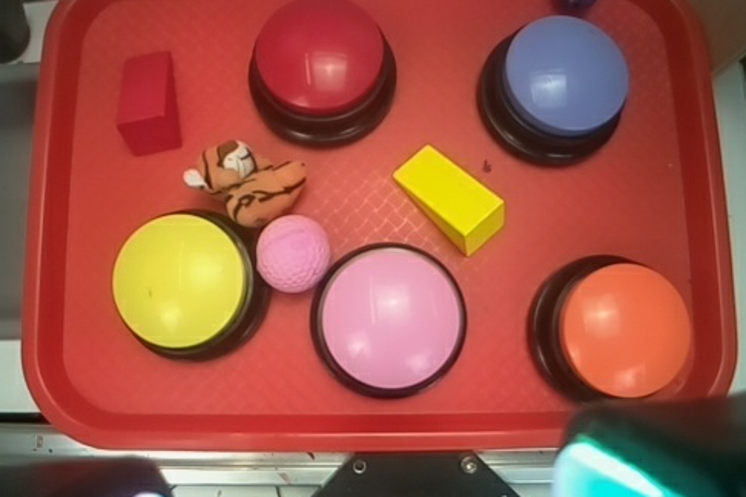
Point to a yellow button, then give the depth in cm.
(x=181, y=286), 25.7 centimetres
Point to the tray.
(x=75, y=376)
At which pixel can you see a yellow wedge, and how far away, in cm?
(x=450, y=198), 28.5 centimetres
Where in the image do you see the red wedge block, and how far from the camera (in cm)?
(x=149, y=102), 28.1 centimetres
